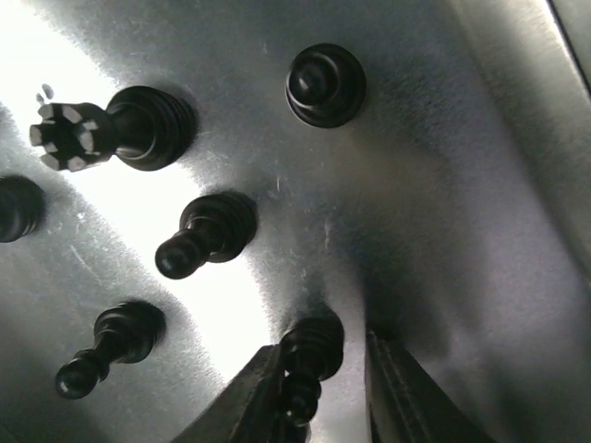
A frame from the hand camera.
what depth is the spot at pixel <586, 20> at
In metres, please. 0.072 m.
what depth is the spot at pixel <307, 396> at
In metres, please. 0.082 m.
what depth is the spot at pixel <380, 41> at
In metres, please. 0.079 m.
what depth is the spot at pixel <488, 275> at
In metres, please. 0.087 m.
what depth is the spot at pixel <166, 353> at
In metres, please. 0.109 m.
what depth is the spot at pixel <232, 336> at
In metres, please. 0.104 m.
